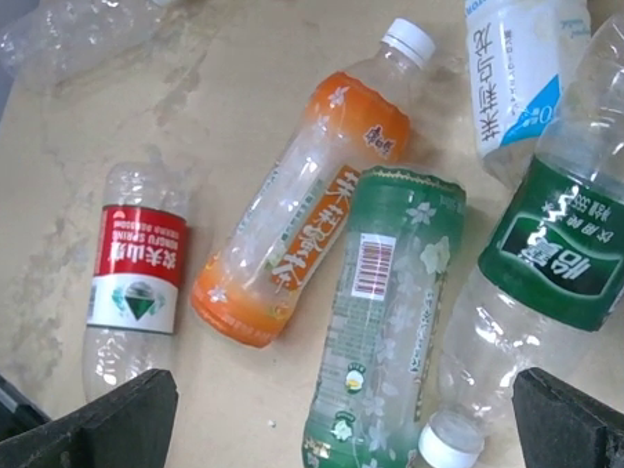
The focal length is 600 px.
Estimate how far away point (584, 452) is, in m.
0.106
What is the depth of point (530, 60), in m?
0.285
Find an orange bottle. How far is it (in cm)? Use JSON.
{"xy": [356, 123], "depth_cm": 33.8}
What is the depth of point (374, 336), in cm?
31.1
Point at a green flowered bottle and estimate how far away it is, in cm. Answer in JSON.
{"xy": [361, 439], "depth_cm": 30.6}
